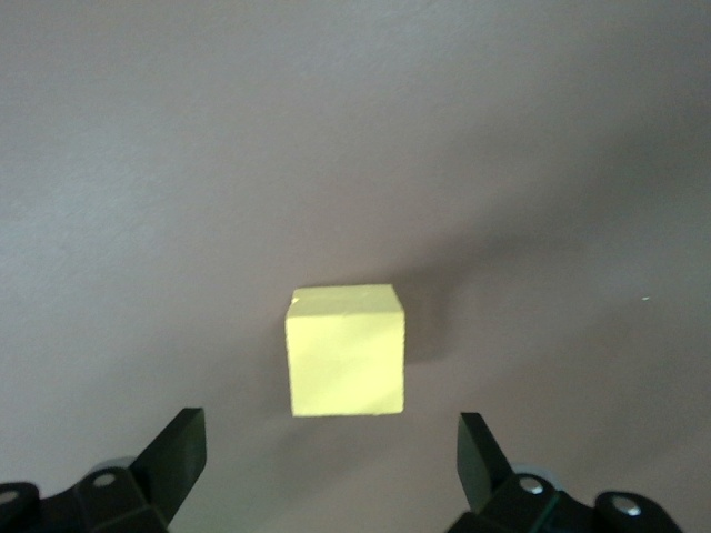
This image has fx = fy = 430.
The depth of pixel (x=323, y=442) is 0.31 m.
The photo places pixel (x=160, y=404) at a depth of 0.29 m.
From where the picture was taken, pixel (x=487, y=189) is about 0.27 m away.
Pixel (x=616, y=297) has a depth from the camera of 0.29 m.
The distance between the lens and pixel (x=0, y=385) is 0.28 m.
